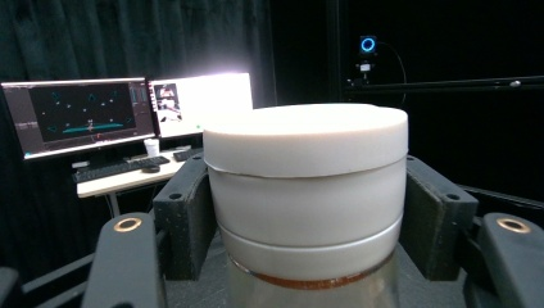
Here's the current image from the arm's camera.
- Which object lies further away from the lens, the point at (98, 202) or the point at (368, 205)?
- The more distant is the point at (98, 202).
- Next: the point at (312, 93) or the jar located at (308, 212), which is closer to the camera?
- The jar located at (308, 212) is in front.
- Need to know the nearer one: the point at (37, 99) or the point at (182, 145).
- That would be the point at (37, 99).
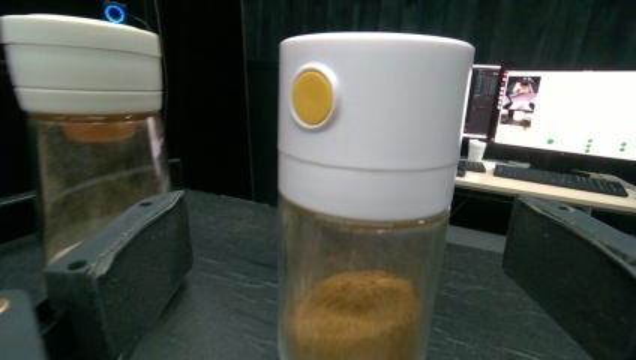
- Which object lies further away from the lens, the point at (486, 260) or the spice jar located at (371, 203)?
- The more distant is the point at (486, 260).
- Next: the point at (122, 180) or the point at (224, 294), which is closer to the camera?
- The point at (122, 180) is in front.
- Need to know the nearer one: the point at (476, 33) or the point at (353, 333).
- That would be the point at (353, 333).
